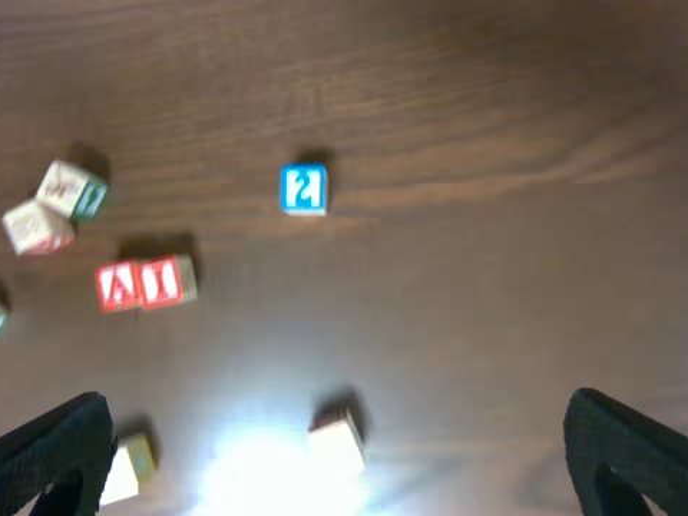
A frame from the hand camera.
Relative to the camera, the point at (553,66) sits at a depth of 338 mm.
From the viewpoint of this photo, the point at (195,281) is 346 mm away.
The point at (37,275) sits 355 mm from the camera.
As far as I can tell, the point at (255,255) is 347 mm from the camera.
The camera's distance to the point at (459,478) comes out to 338 mm.
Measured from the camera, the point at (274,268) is 346 mm away.
